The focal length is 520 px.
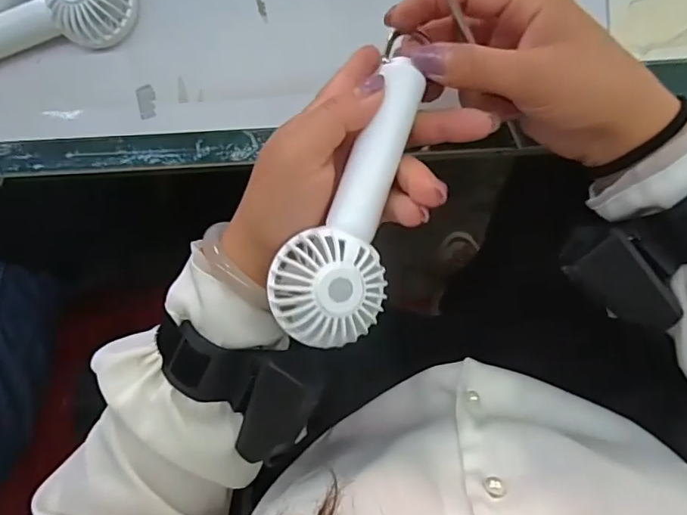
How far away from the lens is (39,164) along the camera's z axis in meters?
0.373

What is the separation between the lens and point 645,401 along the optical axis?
1.063 ft

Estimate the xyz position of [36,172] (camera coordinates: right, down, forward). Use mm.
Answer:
(-221, -62, 373)

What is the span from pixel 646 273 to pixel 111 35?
1.204ft

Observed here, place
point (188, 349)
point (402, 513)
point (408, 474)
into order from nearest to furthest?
point (402, 513), point (408, 474), point (188, 349)

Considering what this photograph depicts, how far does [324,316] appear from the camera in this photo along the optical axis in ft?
0.786

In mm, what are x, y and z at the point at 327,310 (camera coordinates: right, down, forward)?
(-7, 24, 238)

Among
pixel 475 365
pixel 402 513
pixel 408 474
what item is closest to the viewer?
pixel 402 513

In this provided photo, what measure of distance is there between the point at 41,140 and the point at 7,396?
13.60 inches

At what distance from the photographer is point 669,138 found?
0.827 ft

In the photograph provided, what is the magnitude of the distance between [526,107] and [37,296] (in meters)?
0.627

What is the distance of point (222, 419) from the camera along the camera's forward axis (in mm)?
294

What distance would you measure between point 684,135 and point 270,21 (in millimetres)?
261

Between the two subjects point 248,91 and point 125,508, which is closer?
point 125,508

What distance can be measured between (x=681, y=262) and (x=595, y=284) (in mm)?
44

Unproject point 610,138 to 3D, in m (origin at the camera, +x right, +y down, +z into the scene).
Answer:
(0.132, -0.059, 0.257)

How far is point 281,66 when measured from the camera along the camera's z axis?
1.153 ft

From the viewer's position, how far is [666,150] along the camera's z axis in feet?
0.827

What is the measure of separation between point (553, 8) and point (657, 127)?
0.076 m

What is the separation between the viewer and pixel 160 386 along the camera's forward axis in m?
0.282

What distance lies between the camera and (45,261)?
68.0cm

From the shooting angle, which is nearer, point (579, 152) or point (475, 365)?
point (579, 152)
